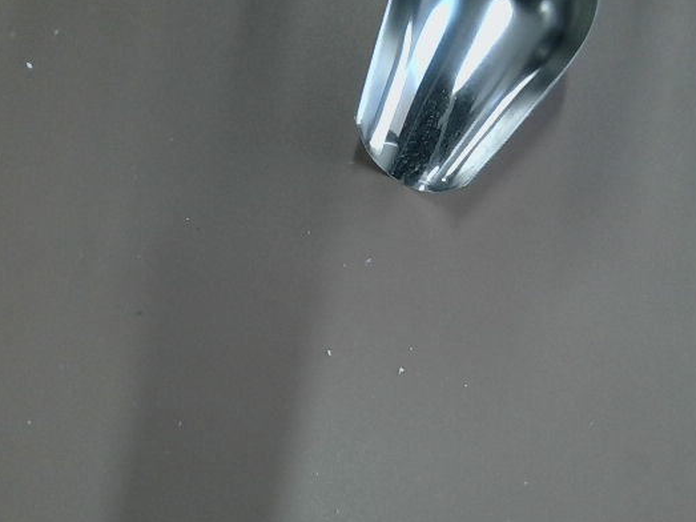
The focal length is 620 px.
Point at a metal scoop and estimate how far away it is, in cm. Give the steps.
Pixel: (474, 45)
Edge pixels: (377, 44), (548, 92)
Size in the image = sqrt((548 - 377)^2 + (92 - 44)^2) = 178 px
Actual size: about 9.1 cm
Distance = focal length * actual size / size in the image = 620 * 9.1 / 178 = 31.7 cm
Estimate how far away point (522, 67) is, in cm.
31.7
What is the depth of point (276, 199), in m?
0.337
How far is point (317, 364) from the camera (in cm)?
34.0
